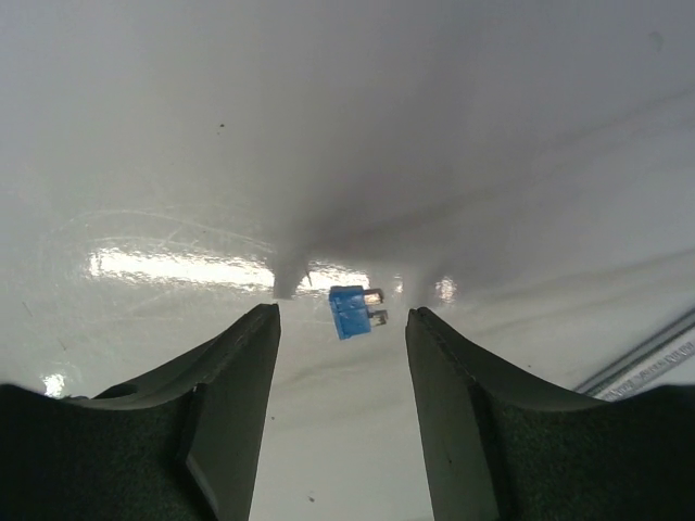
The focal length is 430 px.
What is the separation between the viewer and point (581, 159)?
126 mm

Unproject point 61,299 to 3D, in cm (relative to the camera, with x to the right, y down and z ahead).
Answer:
(-11.1, 1.4, 16.2)

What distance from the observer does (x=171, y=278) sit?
155 millimetres

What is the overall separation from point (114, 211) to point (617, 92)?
0.521ft

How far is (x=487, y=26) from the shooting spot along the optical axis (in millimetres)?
111

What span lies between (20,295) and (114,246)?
4.9 cm

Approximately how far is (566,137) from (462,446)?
0.306 ft

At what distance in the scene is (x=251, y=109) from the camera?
0.409ft

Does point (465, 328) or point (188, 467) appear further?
point (465, 328)

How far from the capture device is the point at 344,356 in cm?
16.8

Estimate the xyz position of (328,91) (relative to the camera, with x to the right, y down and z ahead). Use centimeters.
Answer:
(-0.6, -4.9, 12.1)

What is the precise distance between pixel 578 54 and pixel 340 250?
0.089 meters

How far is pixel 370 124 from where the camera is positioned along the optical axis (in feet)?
0.410

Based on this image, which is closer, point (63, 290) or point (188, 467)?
point (188, 467)

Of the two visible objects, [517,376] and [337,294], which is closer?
[517,376]

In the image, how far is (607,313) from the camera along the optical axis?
0.152m

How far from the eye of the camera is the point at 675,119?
12.0 cm

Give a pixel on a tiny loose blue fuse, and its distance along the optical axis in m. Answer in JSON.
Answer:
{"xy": [353, 310], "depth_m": 0.156}
